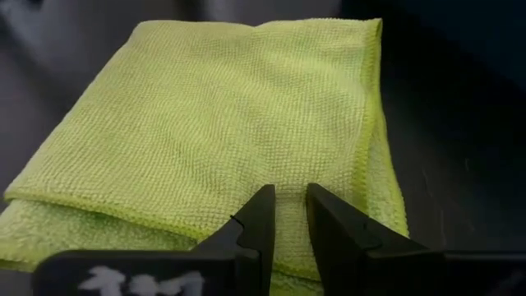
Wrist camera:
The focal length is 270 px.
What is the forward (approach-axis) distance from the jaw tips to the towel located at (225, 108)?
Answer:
Around 3.5 centimeters to go.
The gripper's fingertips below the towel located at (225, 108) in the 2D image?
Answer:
Yes.
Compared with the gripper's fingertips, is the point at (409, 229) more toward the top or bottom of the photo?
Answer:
The point at (409, 229) is nearer the bottom of the photo than the gripper's fingertips.
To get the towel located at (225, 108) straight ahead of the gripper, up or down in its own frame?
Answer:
Move the gripper up.
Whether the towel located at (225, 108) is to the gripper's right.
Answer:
No.
